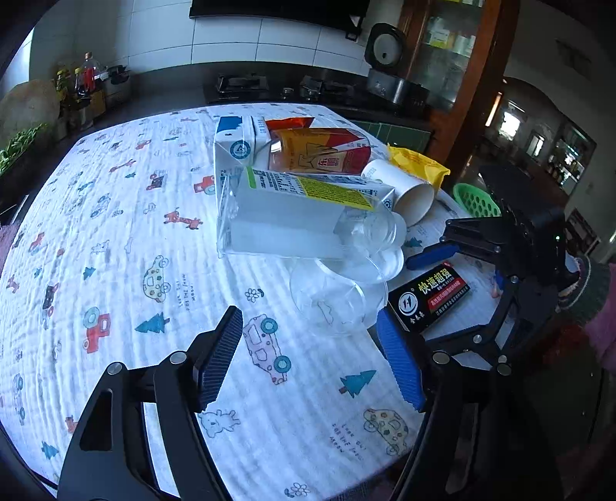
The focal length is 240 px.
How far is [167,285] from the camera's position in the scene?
0.176m

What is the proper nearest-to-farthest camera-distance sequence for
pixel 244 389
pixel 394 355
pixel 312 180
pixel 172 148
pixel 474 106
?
pixel 394 355, pixel 244 389, pixel 312 180, pixel 172 148, pixel 474 106

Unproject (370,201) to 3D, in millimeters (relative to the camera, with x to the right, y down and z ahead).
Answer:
(49, -39, 188)

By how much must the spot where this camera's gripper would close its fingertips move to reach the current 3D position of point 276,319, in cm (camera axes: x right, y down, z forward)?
(-2.6, 2.0, 4.7)

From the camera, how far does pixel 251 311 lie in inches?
6.97

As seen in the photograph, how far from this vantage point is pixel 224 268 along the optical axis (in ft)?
0.655

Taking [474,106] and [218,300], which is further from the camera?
[474,106]

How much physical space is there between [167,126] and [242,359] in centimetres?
51.6

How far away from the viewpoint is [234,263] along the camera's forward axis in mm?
205

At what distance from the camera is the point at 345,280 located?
7.51 inches

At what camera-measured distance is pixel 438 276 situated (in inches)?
8.36

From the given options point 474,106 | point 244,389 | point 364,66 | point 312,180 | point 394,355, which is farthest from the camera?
point 364,66

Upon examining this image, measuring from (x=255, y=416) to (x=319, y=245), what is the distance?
0.476 feet

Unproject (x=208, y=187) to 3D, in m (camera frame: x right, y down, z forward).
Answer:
(-0.128, -0.078, 0.276)

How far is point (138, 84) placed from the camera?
2.231 feet

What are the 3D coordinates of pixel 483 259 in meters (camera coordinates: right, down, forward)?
(0.168, 0.010, 0.185)

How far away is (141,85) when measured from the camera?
69.3 centimetres

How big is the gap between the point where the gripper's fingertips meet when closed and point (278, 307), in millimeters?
61

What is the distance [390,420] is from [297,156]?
29.0 cm

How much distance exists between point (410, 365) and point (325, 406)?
0.311ft

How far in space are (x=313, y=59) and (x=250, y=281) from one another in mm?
1336

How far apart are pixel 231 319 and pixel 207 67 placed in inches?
48.24

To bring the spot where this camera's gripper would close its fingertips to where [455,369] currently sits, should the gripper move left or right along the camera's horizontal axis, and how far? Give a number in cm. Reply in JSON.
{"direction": "right", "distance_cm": 5.1}

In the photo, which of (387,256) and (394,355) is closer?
(394,355)

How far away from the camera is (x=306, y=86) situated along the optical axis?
0.949 metres

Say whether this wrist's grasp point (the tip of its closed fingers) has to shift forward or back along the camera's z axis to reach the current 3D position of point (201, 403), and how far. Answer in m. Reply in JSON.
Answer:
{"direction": "back", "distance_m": 0.071}

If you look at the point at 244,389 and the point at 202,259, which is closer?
the point at 244,389
